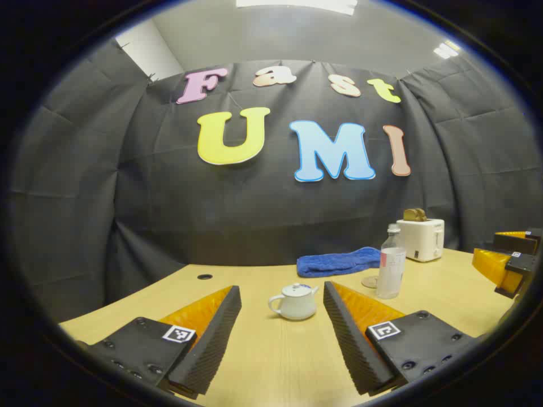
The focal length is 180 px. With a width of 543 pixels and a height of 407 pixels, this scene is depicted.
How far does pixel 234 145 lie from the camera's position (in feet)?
2.532

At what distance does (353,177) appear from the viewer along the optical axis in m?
0.745

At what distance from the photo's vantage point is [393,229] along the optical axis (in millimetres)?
359

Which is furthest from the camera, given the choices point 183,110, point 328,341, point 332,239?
point 183,110

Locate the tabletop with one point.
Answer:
[279, 362]

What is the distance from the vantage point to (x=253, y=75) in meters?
0.816

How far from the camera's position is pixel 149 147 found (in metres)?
0.774

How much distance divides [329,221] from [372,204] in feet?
0.762

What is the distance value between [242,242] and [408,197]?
85.8 centimetres

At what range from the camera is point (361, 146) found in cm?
75.8

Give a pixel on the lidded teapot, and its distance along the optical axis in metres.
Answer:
(294,301), 0.311 metres

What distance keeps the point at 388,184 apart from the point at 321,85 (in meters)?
0.730

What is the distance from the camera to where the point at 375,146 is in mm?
762

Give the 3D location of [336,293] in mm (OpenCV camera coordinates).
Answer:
(49, 78, 116)

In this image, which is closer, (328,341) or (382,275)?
(328,341)

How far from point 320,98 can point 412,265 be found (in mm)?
998

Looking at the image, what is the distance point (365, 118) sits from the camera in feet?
2.550

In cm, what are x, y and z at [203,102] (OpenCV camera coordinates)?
(-37.9, -63.4, 79.8)

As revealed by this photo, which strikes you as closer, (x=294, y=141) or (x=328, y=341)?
(x=328, y=341)
